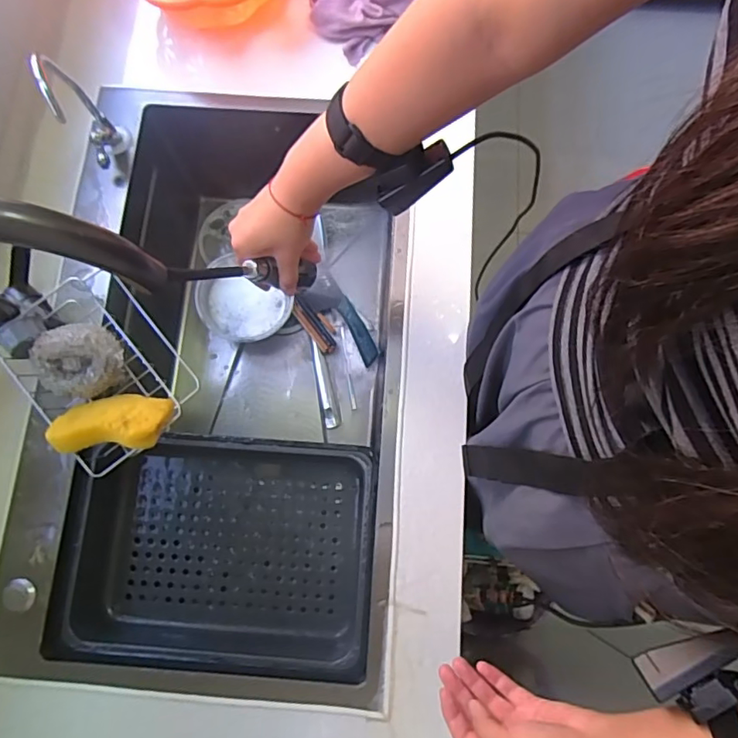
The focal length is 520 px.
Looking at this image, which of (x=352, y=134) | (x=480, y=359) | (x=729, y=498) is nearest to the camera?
(x=729, y=498)

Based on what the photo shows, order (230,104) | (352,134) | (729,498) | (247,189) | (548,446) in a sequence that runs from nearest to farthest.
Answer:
(729,498)
(548,446)
(352,134)
(230,104)
(247,189)

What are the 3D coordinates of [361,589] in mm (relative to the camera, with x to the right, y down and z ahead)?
(-8, 249, 593)

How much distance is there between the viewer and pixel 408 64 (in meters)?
0.34

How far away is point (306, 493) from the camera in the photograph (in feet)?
2.23

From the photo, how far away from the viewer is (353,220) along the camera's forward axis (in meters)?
0.90

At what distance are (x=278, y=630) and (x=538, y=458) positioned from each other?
436mm

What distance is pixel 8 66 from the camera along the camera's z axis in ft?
2.38

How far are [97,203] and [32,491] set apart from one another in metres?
0.37

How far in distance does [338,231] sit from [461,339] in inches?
14.18

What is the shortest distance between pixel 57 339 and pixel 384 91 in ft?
1.22

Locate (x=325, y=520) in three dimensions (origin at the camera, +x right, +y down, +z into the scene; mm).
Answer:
(-56, 194, 674)

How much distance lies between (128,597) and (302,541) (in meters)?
0.22

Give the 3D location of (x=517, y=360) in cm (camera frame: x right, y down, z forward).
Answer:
(11.1, -0.6, 39.2)

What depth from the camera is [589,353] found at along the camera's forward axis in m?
0.32

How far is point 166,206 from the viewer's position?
896 millimetres

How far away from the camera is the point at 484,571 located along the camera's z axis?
3.462 feet

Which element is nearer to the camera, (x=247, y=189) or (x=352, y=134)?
(x=352, y=134)

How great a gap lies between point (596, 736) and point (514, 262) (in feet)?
1.21

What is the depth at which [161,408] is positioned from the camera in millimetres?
510

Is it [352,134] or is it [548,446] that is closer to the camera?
[548,446]

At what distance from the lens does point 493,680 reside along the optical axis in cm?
48.0

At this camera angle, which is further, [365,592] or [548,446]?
[365,592]
